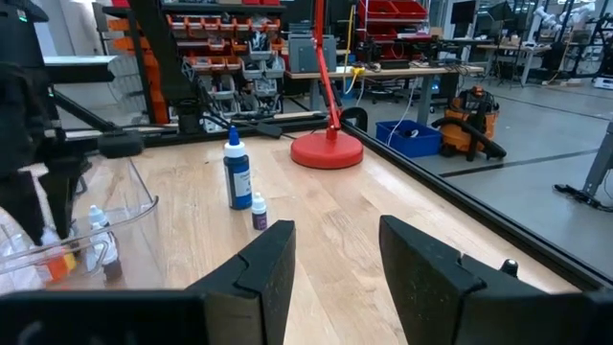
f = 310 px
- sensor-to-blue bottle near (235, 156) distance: 17in.
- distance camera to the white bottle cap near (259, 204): 16in.
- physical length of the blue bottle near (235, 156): 5in.
